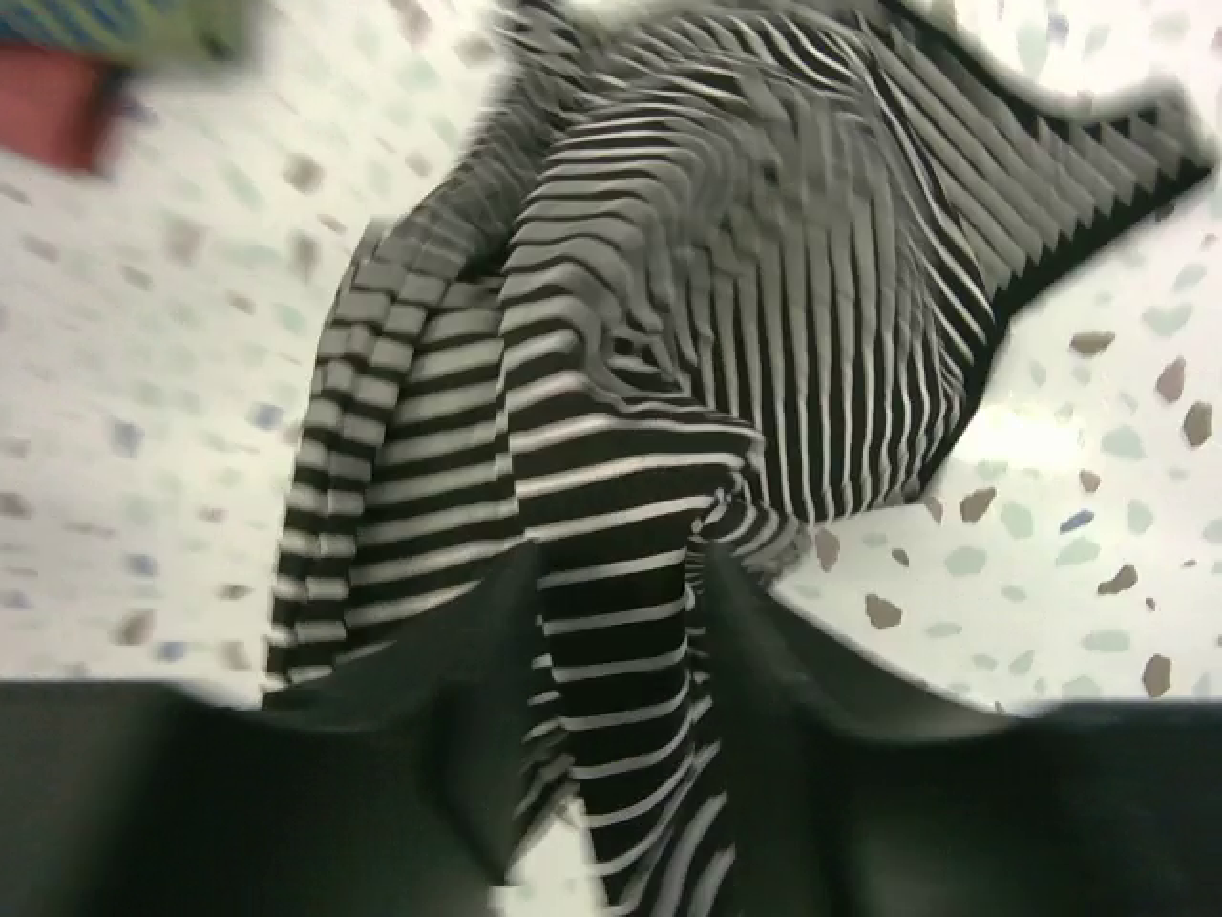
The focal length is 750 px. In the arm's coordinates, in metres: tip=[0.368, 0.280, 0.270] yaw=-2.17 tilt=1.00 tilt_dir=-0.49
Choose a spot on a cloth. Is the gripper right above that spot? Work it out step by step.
Cloth: pixel (58, 96)
Spot straight below the gripper: (619, 560)
Error right in the image ≈ -0.337 m
Error up in the image ≈ 0.246 m
Image right, in the arm's axes = (cos(yaw), sin(yaw)) = (cos(-2.17), sin(-2.17)) = (-0.564, -0.826)
Image up, in the arm's axes = (-sin(yaw), cos(yaw)) = (0.826, -0.564)
Move = error right × image right + error up × image up = -0.337 × (-0.564, -0.826) + 0.246 × (0.826, -0.564) = (0.393, 0.140) m
Target = tip + move = (0.368, 0.280) + (0.393, 0.140) = (0.761, 0.420) m
Length of the move = √(0.393² + 0.140²) = 0.417 m
Lined up (within 0.02 m)? 0.417 ≥ 0.02, so no
